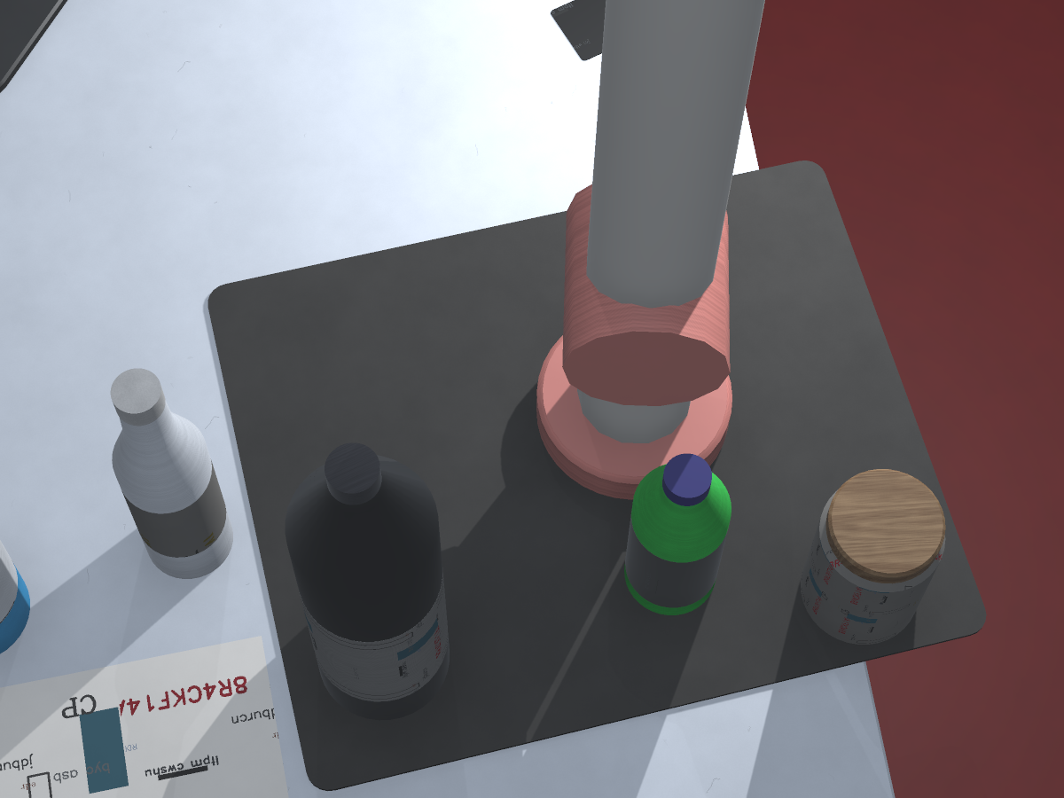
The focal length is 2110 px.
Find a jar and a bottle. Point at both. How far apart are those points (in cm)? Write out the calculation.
Jar: pixel (872, 556), depth ≈ 131.7 cm
Bottle: pixel (676, 535), depth ≈ 132.2 cm
Offset in the image plane ≈ 12.3 cm
Depth offset = 132.2 - 131.7 = 0.5 cm
Straight-line distance = √(offset in the image plane² + depth offset²) = √(12.3² + 0.5²) = 12.3 cm
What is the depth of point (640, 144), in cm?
111.8
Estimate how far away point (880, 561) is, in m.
1.32
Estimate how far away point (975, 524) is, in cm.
218.8
